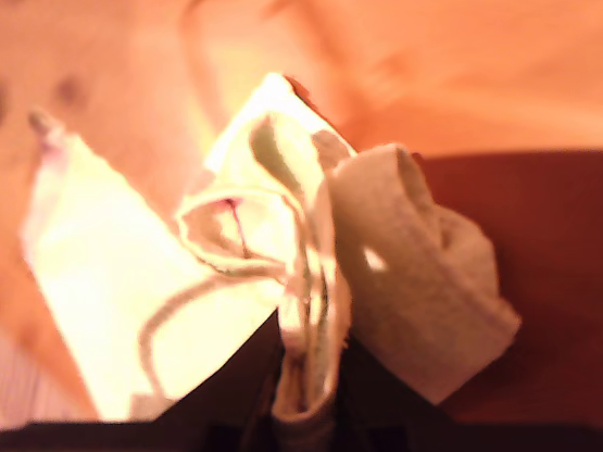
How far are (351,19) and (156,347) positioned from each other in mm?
157

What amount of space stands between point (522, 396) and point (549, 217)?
0.050m

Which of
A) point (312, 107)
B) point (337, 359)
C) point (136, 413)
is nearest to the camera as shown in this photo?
point (337, 359)

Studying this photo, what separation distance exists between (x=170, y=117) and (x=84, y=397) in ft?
0.474

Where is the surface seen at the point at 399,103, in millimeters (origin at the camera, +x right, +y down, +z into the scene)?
(32, -40, 163)

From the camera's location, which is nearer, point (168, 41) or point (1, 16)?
point (168, 41)

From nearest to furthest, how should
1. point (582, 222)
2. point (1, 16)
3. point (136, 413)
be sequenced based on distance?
1. point (582, 222)
2. point (136, 413)
3. point (1, 16)

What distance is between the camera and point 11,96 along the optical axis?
11.83 inches

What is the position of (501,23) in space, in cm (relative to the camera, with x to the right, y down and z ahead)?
(5.9, -6.0, 14.7)

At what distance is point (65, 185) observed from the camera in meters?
0.263

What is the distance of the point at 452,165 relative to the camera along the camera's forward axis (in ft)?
0.501

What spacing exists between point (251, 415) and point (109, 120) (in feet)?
0.675

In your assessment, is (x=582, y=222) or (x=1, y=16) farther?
(x=1, y=16)

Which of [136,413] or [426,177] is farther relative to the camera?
[136,413]

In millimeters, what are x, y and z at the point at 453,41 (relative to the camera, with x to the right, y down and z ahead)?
(47, -57, 154)

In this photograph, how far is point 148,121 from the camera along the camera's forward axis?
23.0 cm

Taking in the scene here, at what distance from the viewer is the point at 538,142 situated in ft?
0.460

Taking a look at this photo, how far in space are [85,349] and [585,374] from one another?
21.5 centimetres

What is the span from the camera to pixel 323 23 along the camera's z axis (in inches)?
7.12

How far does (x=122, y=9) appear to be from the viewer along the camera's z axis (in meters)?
0.246

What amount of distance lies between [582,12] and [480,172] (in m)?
0.050

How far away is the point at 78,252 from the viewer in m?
0.254

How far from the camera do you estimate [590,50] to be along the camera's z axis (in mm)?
134
